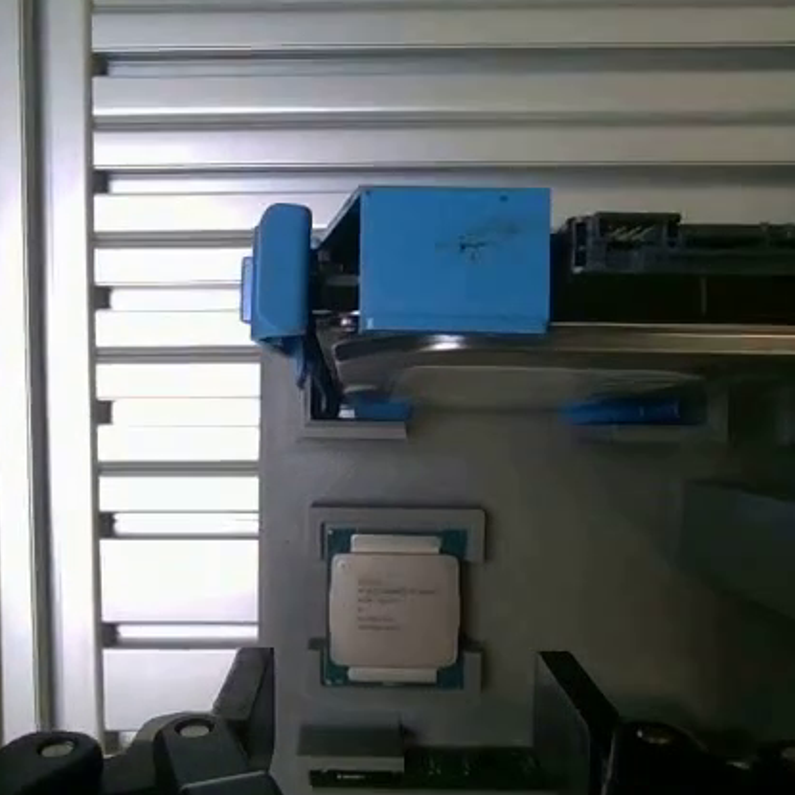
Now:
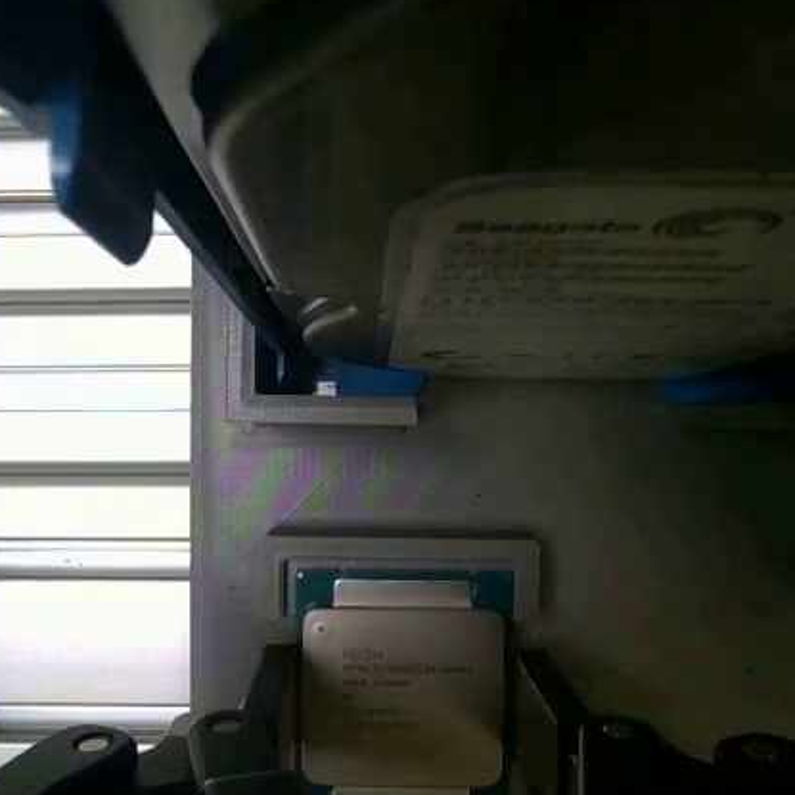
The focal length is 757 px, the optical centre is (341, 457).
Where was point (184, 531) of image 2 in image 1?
[254, 506]
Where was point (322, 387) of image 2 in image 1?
[345, 412]
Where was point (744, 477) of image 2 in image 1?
[617, 470]
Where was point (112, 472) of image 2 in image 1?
[205, 467]
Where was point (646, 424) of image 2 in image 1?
[554, 435]
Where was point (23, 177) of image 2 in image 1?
[147, 272]
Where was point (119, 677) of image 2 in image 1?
[209, 603]
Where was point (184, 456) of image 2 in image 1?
[254, 457]
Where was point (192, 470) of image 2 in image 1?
[260, 465]
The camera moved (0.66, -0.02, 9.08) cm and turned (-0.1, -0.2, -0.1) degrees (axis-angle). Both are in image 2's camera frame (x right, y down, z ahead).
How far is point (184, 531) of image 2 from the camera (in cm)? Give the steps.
Match in image 1: (254, 506)
Lens distortion: small
Without the rotation = (254, 506) rotated by (0.1, 0.2, 0.1) degrees = (257, 505)
Disparity in x = 257 - 184 = 73 px
Pixels from centre = 257 - 341 = -84 px
Depth = (focal length * move right - pixels from centre * move ahead) / disparity = (757 * 0.66 - (-84) * 9.08) / 73 = (499.62 - (-762.72)) / 73 = 1262.34 / 73 = 17.3 cm
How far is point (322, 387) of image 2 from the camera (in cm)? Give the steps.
Match in image 1: (345, 412)
Lens distortion: small
Without the rotation = (345, 412) rotated by (0.1, 0.2, 0.1) degrees = (348, 411)
Disparity in x = 348 - 322 = 26 px
Pixels from centre = 348 - 341 = 7 px
Depth = (focal length * move right - pixels from centre * move ahead) / disparity = (757 * 0.66 - 7 * 9.08) / 26 = (499.62 - 63.56) / 26 = 436.06 / 26 = 16.8 cm
